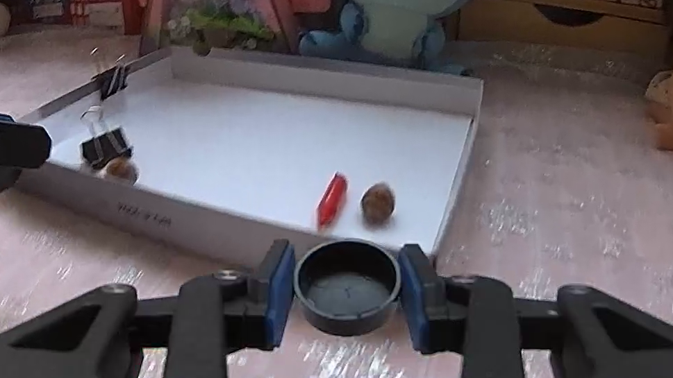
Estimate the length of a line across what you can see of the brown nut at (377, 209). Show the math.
Physical size ~ 2.6 cm
Endpoints: (377, 183), (377, 228)
Size in pixels = 228 - 183 = 45 px
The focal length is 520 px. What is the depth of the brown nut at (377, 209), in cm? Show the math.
Distance = focal length * physical size / size in pixels = 520 * 2.6 / 45 = 30.0 cm
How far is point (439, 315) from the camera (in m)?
0.09
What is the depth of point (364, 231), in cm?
28.1
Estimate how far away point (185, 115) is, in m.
0.42
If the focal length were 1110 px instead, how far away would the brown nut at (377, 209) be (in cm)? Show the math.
Distance = focal length * physical size / size in pixels = 1110 * 2.6 / 45 = 64.1 cm
